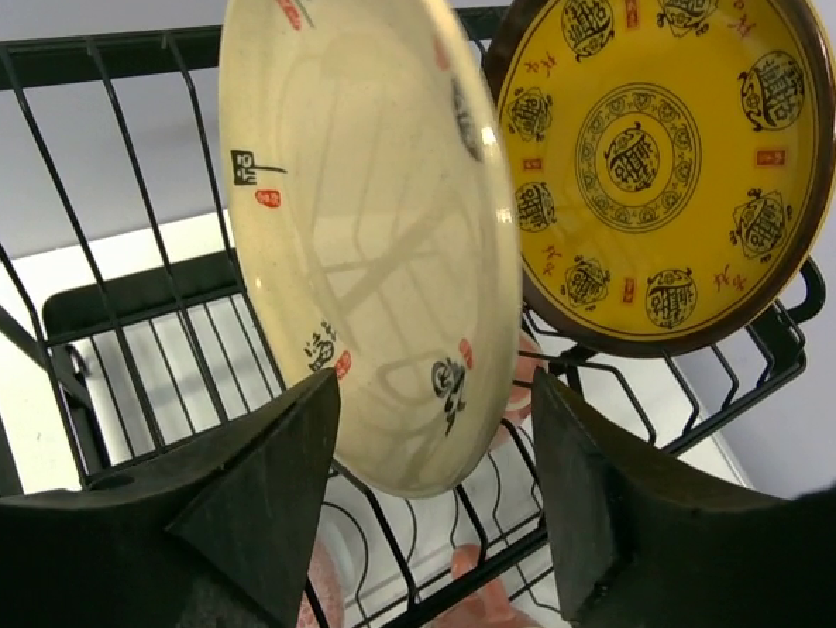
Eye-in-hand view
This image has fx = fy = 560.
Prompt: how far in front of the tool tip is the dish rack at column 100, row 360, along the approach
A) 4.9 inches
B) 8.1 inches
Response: A) 4.9 inches

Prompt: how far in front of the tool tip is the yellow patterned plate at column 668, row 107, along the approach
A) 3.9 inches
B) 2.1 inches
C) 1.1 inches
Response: A) 3.9 inches

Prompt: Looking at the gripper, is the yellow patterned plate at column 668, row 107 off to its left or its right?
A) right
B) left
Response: A) right

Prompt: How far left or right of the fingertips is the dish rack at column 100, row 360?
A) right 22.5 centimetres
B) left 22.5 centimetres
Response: B) left 22.5 centimetres

